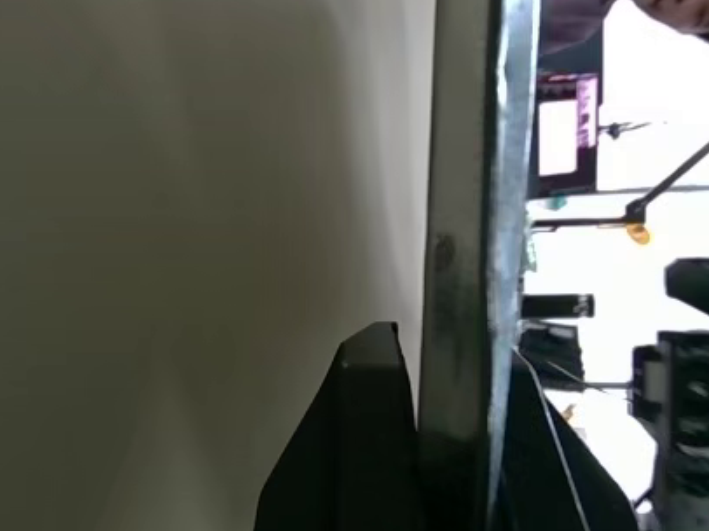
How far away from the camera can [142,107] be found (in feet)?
0.325

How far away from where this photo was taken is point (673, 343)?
0.347m

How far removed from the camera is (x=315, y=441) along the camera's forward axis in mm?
70

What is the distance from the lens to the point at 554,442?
68 millimetres

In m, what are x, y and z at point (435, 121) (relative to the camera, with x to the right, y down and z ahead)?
(0.007, -0.013, 0.060)

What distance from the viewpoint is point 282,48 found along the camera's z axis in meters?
0.134

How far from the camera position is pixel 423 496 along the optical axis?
6.2cm

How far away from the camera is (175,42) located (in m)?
0.105

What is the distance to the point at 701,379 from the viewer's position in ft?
1.103

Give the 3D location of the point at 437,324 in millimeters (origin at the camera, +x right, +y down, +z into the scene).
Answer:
(7, 5, 60)

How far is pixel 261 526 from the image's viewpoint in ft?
0.206
